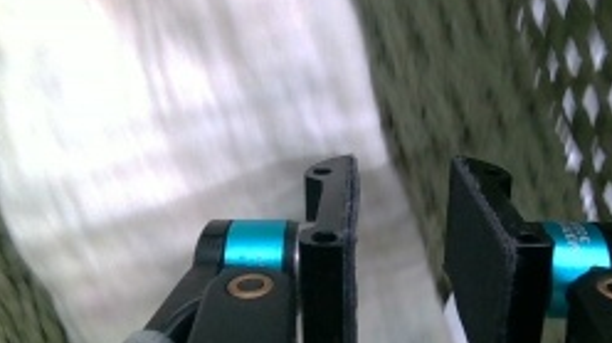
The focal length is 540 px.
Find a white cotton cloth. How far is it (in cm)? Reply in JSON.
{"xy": [164, 23], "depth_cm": 12.9}
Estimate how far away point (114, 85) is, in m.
0.126
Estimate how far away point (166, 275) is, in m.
0.126
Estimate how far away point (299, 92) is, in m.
0.135
